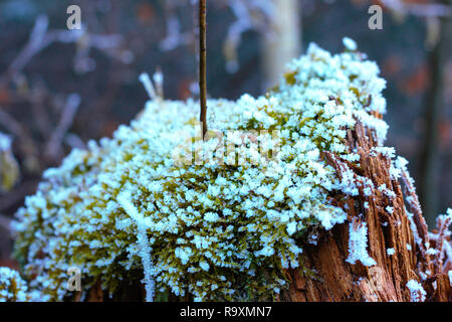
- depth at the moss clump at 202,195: 26.9 cm
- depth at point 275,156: 27.3 cm
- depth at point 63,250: 31.2 cm
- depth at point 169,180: 27.7 cm
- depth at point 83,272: 30.1 cm
